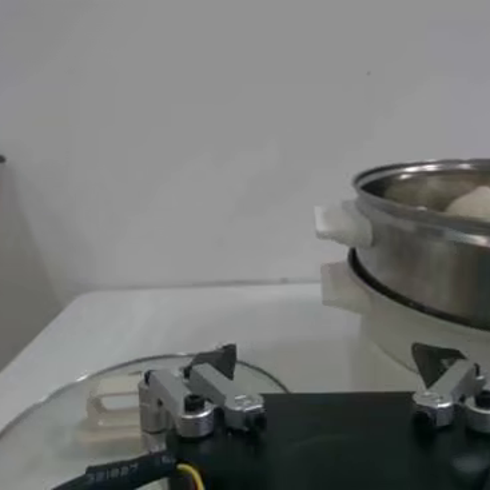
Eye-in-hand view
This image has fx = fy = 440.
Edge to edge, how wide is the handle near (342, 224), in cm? 4.5 cm
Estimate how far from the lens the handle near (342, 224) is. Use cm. 35.3 cm
